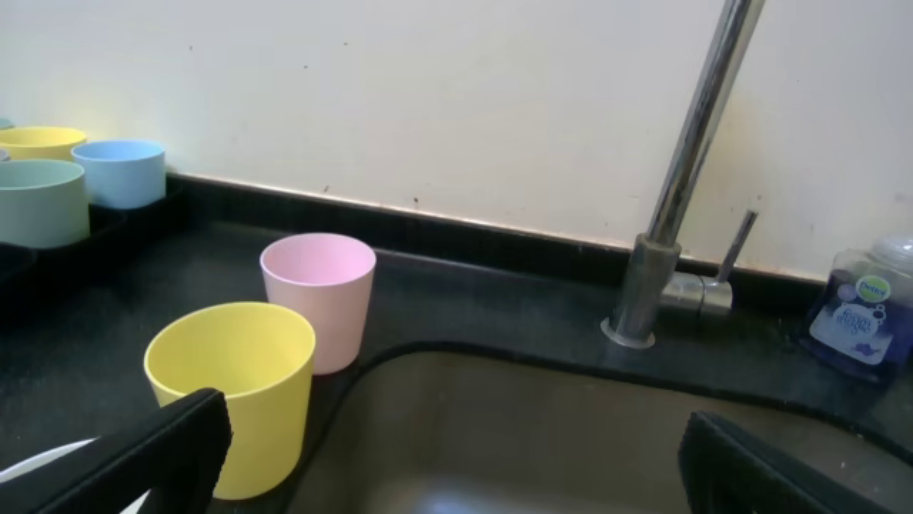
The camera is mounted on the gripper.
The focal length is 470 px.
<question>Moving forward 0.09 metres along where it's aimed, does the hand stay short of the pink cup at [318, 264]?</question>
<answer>Yes</answer>
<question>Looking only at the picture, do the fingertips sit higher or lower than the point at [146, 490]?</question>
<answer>Higher</answer>
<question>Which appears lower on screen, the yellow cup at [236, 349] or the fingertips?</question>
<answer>The fingertips</answer>
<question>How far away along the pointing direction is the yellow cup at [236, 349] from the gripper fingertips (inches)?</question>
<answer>5.3 inches</answer>
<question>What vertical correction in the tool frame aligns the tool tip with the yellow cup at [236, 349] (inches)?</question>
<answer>3.6 inches down</answer>
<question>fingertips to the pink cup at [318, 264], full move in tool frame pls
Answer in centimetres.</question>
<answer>10.3 centimetres to the left; 8.7 centimetres down; 22.8 centimetres forward</answer>
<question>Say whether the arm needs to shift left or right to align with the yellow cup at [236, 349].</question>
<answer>Left</answer>
